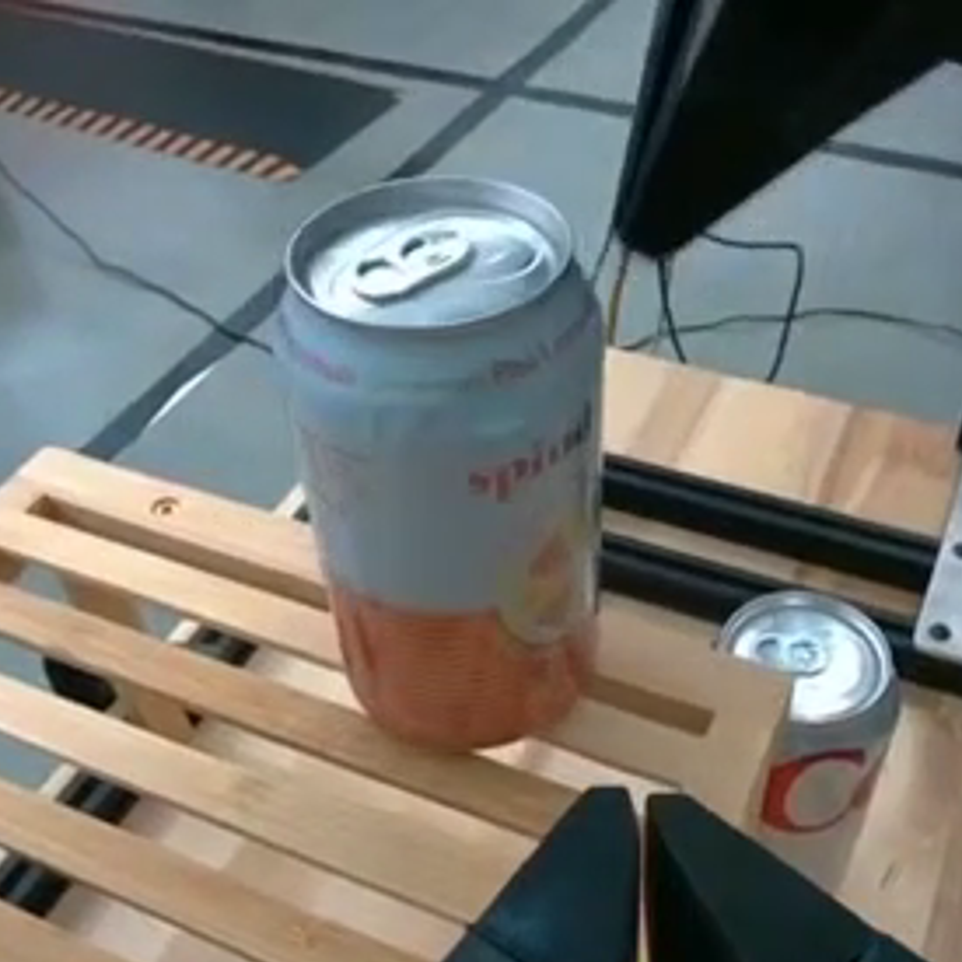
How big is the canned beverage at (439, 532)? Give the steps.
Physical size ~ 12.6 cm
Edges: (439, 180), (439, 746)
Apparent size = 746 - 180 = 566 px
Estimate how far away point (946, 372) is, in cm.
205.4
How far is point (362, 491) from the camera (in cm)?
21.8
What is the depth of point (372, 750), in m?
0.285
